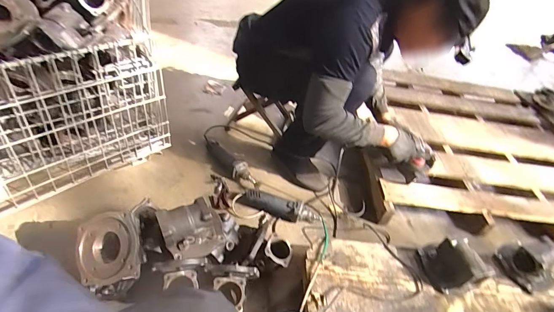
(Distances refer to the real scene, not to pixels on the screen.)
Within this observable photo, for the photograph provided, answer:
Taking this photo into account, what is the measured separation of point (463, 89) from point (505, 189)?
891 millimetres

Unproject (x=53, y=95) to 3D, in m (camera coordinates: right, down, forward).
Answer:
(-0.574, -0.154, 0.850)

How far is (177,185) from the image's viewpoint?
1.196m

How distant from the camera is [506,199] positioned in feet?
4.427

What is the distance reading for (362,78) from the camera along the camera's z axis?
1.017 meters

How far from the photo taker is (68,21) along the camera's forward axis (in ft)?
2.951

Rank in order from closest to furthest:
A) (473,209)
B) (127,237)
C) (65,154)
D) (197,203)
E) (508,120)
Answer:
(127,237) → (197,203) → (65,154) → (473,209) → (508,120)

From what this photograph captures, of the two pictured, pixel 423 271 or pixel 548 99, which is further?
pixel 548 99

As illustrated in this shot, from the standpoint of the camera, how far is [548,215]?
134.2 centimetres

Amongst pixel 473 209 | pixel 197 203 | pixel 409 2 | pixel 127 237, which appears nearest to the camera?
pixel 127 237

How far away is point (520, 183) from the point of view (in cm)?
147.6

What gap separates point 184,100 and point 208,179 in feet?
1.782

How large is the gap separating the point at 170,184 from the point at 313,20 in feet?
2.513

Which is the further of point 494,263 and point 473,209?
point 473,209

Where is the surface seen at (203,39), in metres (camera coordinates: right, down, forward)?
(-0.474, -0.751, 2.133)

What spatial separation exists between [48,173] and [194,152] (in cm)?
51.0

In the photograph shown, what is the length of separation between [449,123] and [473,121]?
0.164 metres

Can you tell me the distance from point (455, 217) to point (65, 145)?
4.665ft

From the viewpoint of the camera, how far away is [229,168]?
1301 mm

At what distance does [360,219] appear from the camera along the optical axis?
4.037 ft

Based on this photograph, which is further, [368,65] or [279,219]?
[279,219]

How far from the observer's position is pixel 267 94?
1363 millimetres

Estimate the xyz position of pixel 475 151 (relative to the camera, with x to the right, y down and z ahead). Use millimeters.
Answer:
(978, -24, 1632)
